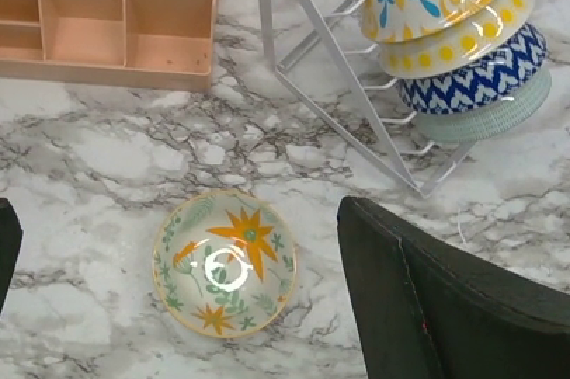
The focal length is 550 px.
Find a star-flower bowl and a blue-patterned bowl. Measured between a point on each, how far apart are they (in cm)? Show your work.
Star-flower bowl: at (225, 263), depth ≈ 50.1 cm
Blue-patterned bowl: at (479, 75), depth ≈ 40.5 cm
Gap across the image ≈ 24.4 cm
Depth gap = 50.1 - 40.5 = 9.6 cm
Total distance = sqrt(gap across the image^2 + depth gap^2) = sqrt(24.4^2 + 9.6^2) = 26.2 cm
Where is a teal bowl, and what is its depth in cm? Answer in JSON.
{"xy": [494, 114], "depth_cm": 42.2}
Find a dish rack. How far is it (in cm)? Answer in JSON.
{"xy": [340, 65], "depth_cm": 45.1}
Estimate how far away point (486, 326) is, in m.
0.071
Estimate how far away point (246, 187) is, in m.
0.534
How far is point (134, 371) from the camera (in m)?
0.483
